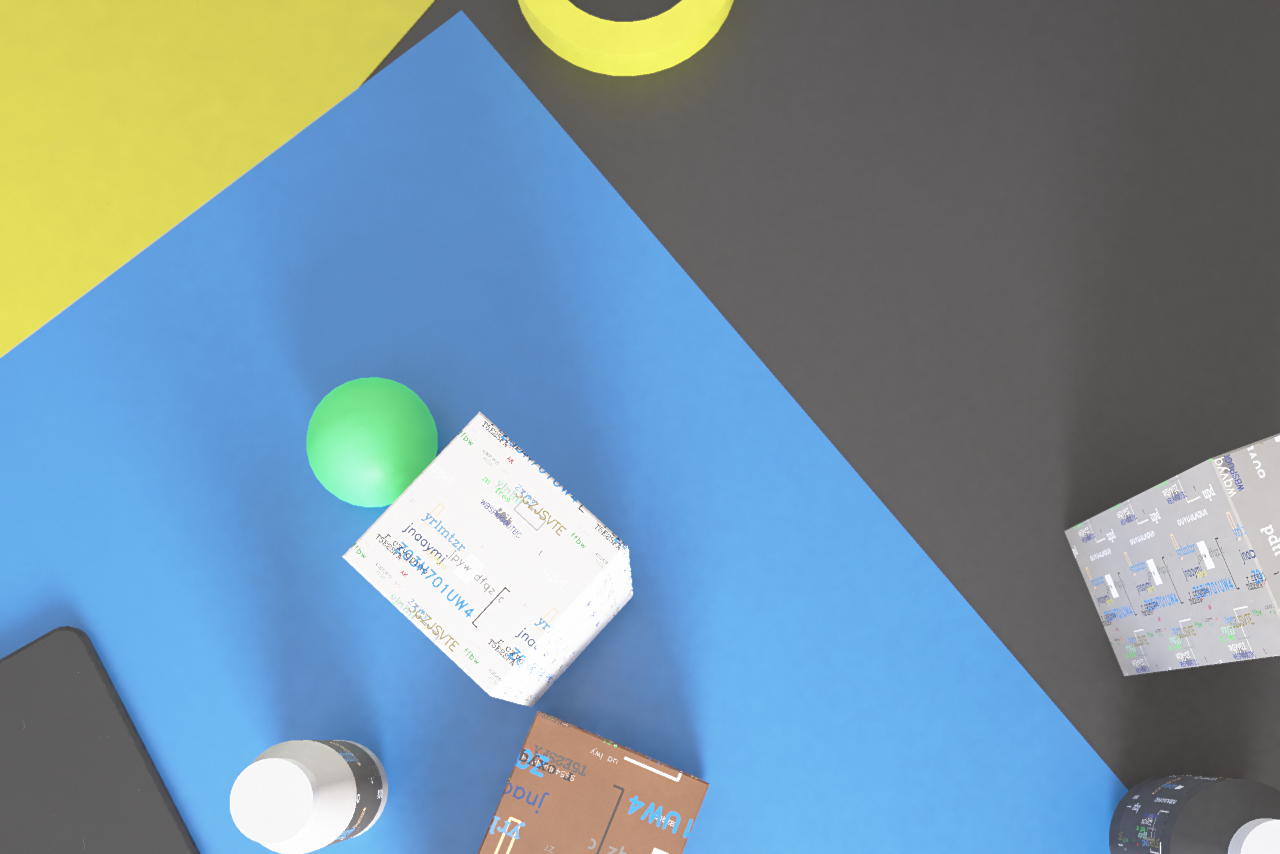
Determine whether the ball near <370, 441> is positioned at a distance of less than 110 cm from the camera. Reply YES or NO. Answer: YES
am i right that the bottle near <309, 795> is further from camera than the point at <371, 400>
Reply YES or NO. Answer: NO
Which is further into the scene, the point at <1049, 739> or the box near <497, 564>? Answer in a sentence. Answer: That would be the point at <1049, 739>.
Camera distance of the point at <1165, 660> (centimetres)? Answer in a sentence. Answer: Its depth is about 65.9 cm.
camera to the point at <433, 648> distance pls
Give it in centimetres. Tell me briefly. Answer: 72.5 cm, roughly.
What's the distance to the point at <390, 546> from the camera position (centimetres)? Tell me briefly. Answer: 54.1 cm from the camera.
